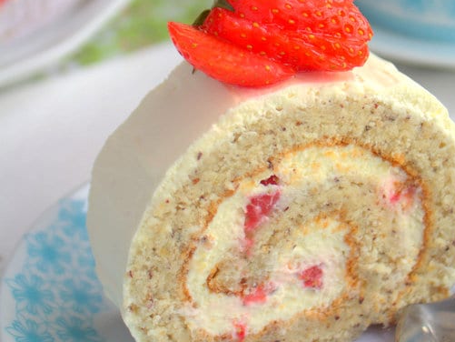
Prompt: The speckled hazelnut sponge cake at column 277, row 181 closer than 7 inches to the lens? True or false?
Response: false

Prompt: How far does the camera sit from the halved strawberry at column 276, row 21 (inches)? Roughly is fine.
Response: I'd say 13 inches.

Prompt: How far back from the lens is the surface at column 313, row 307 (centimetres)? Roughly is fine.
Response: That's 35 centimetres.

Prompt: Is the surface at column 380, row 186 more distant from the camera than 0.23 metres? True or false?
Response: true

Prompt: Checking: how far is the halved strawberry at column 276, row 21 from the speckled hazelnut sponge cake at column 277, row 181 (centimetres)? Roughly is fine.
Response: It's about 4 centimetres.

